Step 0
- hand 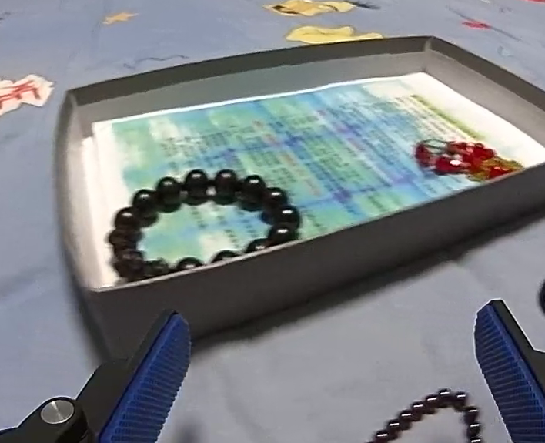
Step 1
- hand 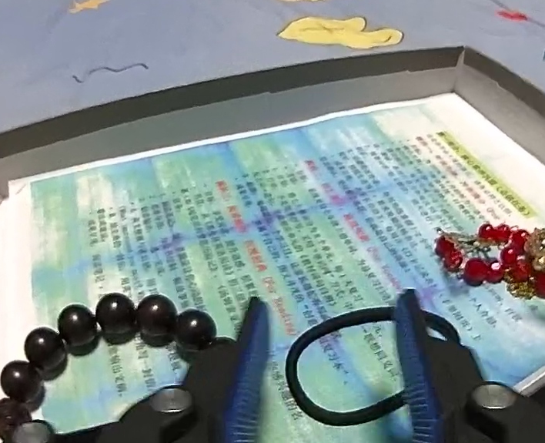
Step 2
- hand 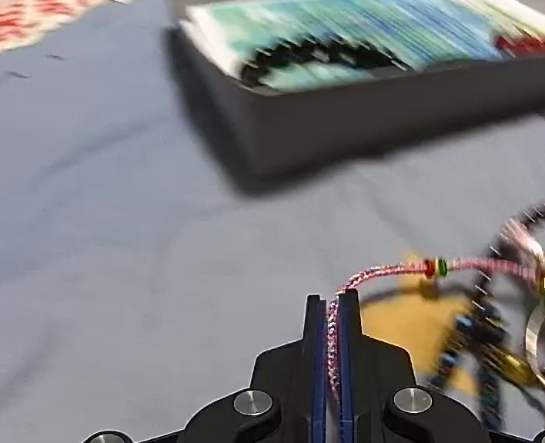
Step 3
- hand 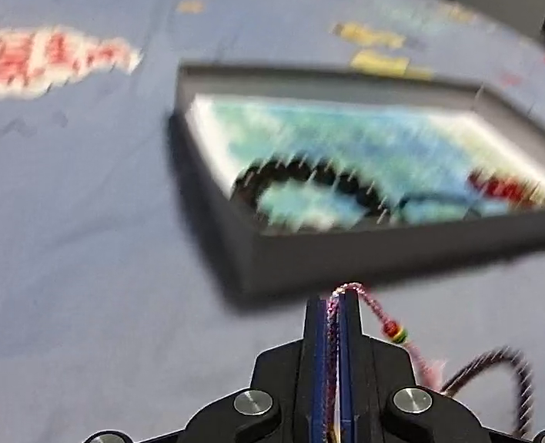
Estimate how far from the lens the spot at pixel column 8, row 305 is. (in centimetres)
Around 16.9 cm.
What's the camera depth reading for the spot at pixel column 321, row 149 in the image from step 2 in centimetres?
Around 17.8 cm.
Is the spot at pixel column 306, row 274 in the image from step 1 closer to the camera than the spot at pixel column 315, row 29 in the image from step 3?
Yes.
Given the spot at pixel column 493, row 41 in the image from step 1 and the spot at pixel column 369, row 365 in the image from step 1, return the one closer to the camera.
The spot at pixel column 369, row 365 in the image from step 1.
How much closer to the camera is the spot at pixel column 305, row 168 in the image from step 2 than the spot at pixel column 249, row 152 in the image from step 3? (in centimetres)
11.1 cm.
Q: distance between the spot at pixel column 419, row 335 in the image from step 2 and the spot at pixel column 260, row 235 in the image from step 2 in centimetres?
Around 6.2 cm.
